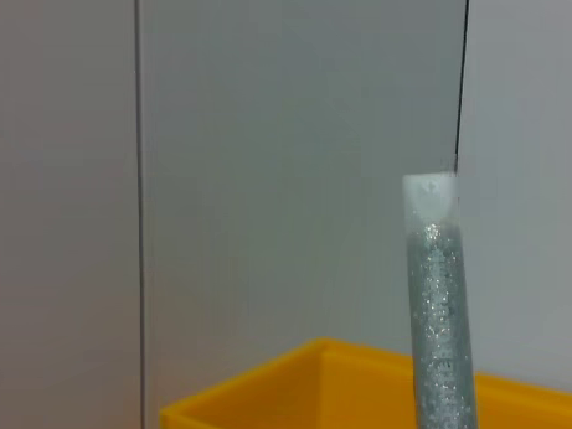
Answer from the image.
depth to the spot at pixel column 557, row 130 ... 67.0 centimetres.
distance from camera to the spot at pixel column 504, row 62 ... 68.6 centimetres.
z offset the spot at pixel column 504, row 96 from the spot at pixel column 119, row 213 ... 31.3 centimetres.
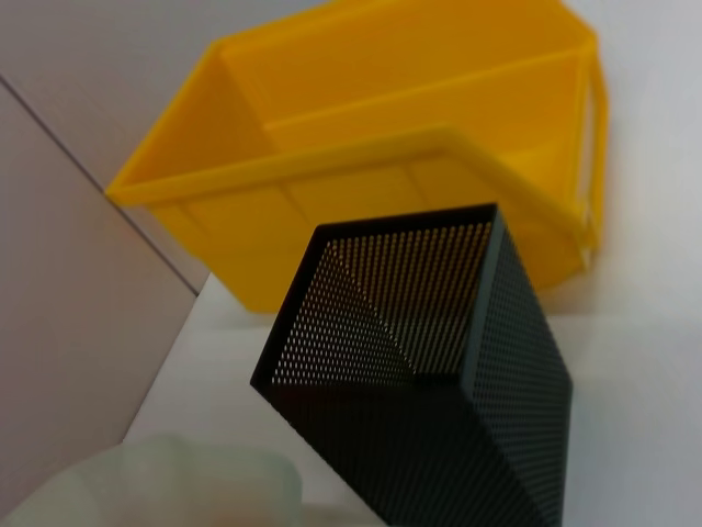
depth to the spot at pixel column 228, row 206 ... 32.2 centimetres.
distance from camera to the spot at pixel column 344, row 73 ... 39.6 centimetres.
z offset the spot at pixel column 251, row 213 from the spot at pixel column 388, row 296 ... 5.1 centimetres.
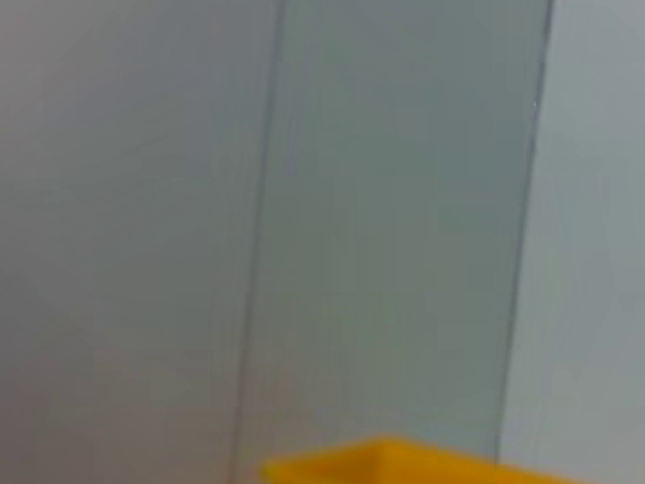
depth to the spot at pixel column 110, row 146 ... 58.8 centimetres.
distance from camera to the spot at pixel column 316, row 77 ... 73.7 centimetres.
